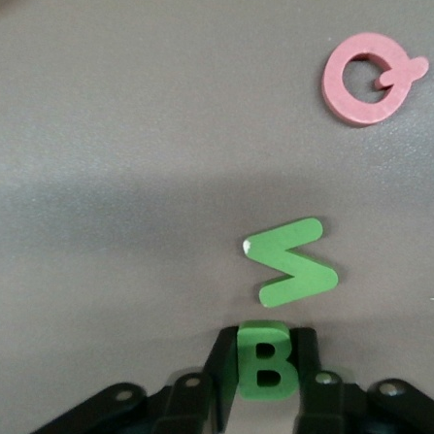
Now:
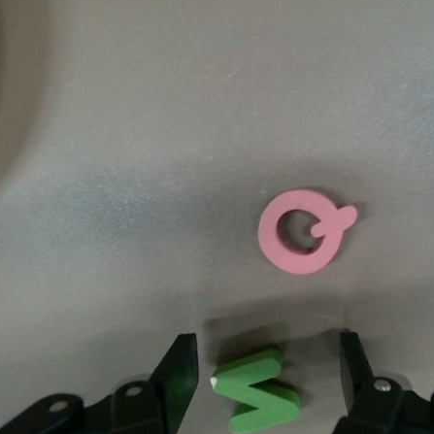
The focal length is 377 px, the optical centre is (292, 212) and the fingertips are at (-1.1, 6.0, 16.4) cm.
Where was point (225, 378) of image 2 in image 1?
[259, 242]
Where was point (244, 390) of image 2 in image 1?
[279, 256]
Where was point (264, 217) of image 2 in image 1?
[332, 58]
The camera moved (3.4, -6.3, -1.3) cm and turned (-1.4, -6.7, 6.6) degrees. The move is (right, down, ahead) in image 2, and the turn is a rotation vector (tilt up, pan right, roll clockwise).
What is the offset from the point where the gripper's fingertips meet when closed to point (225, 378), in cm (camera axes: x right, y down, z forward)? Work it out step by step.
Same point in image 1: (259, 242)
Lens distortion: small
Without the rotation = (259, 242) rotated by (1.4, 6.7, -6.6) degrees = (306, 234)
Parallax in y = 234 - 378 = -144 px
Pixels from centre = 234 - 212 = 22 px
Depth = (focal length * move down - pixels from centre * move ahead) / parallax = (377 * (-6.3) - 22 * (-1.3)) / (-144) = (-2375.1 - (-28.6)) / (-144) = -2346.5 / (-144) = 16.3 cm
Right of the camera = (x - centre x) * depth / focal length = (225 - 292) * 16.3 / 377 = -2.9 cm
Down from the camera = (y - centre y) * depth / focal length = (378 - 212) * 16.3 / 377 = 7.2 cm
Offset = (right, down, depth) - fingertips = (-2.9, 7.2, 16.3) - (-1.1, 6.0, 16.4) = (-1.8, 1.2, -0.1) cm
Between the fingers? maybe
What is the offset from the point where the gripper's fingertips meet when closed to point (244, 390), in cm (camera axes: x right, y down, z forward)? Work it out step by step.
Same point in image 1: (279, 256)
Lens distortion: small
Without the rotation = (279, 256) rotated by (1.4, 6.7, -6.6) degrees = (328, 245)
Parallax in y = 245 - 390 = -145 px
Pixels from centre = 245 - 212 = 33 px
Depth = (focal length * move down - pixels from centre * move ahead) / parallax = (377 * (-6.3) - 33 * (-1.3)) / (-145) = (-2375.1 - (-42.9)) / (-145) = -2332.2 / (-145) = 16.1 cm
Right of the camera = (x - centre x) * depth / focal length = (244 - 292) * 16.1 / 377 = -2.0 cm
Down from the camera = (y - centre y) * depth / focal length = (390 - 212) * 16.1 / 377 = 7.6 cm
Offset = (right, down, depth) - fingertips = (-2.0, 7.6, 16.1) - (-1.1, 6.0, 16.4) = (-0.9, 1.6, -0.3) cm
Between the fingers? maybe
